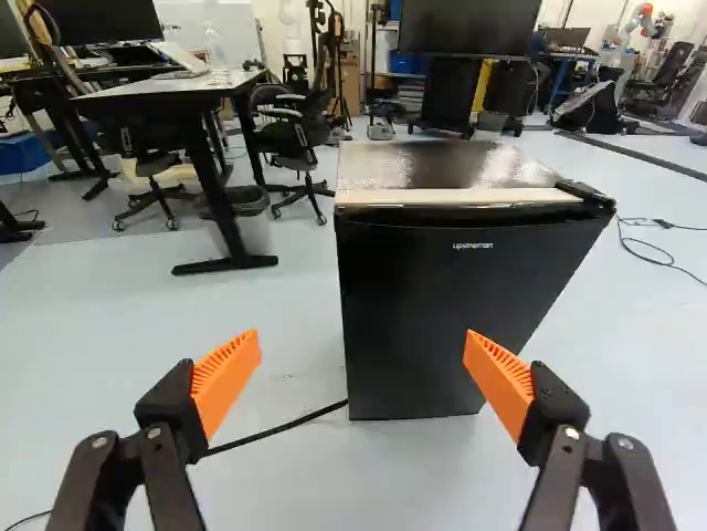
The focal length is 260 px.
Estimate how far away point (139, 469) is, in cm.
10.0
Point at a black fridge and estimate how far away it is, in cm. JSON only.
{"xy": [462, 237], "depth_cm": 44.1}
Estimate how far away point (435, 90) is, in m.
3.505
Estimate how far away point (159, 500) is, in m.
0.079
